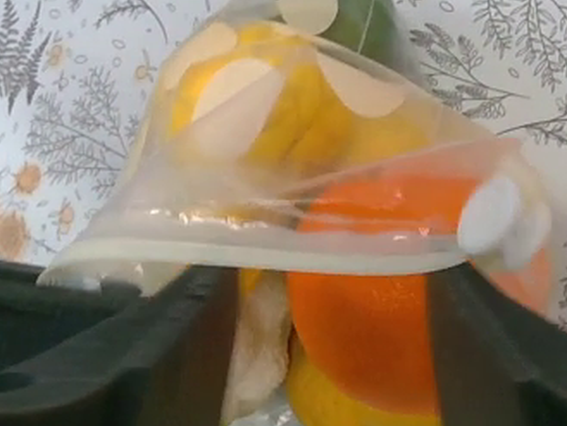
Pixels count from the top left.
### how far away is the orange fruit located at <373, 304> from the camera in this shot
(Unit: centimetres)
I'd say 16.0 cm.

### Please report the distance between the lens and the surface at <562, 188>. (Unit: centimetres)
It's about 27.3 cm away.

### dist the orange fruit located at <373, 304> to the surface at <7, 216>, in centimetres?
I'd say 35.1 cm.

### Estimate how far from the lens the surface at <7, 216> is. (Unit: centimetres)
Close to 44.9 cm.

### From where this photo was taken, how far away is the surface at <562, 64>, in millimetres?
278 mm or so.

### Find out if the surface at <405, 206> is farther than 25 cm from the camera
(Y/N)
N

